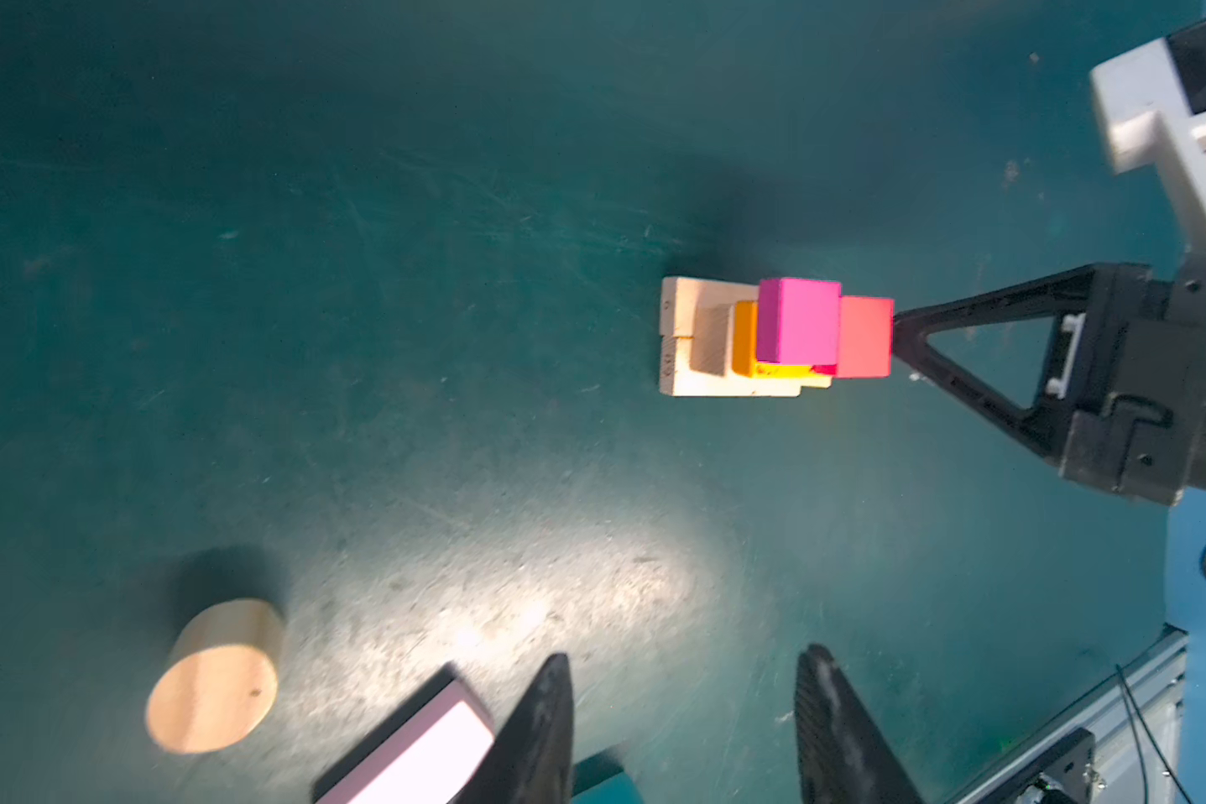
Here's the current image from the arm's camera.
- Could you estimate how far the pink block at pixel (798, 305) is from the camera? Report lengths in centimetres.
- Around 21.0 cm.
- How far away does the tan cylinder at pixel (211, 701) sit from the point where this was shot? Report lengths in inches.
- It's roughly 6.5 in from the lens.
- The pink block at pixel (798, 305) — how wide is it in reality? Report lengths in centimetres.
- roughly 3.1 cm
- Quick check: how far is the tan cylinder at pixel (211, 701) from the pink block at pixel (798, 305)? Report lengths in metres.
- It's about 0.216 m.
